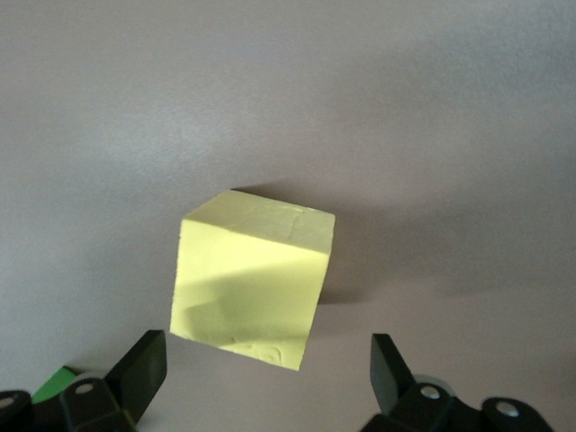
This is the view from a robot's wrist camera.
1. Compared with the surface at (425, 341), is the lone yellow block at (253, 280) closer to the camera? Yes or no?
Yes
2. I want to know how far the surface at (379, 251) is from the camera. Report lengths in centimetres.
19.7 centimetres
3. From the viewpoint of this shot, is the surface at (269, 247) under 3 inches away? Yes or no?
No
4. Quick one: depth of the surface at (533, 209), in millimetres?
178 millimetres
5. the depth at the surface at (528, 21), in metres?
0.155 metres
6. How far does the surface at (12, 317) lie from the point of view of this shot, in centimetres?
25.4 centimetres
